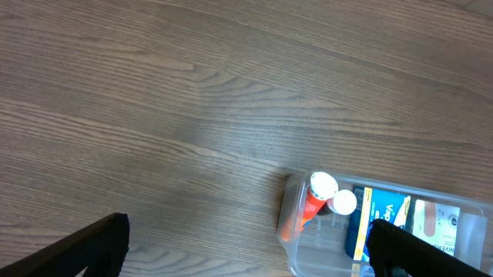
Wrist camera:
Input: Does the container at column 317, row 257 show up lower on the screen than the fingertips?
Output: Yes.
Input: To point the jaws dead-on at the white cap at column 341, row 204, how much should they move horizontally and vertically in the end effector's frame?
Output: Right: 4.4 inches; down: 5.0 inches.
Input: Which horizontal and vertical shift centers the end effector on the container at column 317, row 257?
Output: Right: 4.4 inches; down: 10.8 inches.
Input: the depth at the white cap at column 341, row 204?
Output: 11.6 inches.
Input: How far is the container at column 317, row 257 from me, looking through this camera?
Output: 15.7 inches.
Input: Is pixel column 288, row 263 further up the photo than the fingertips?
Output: No.
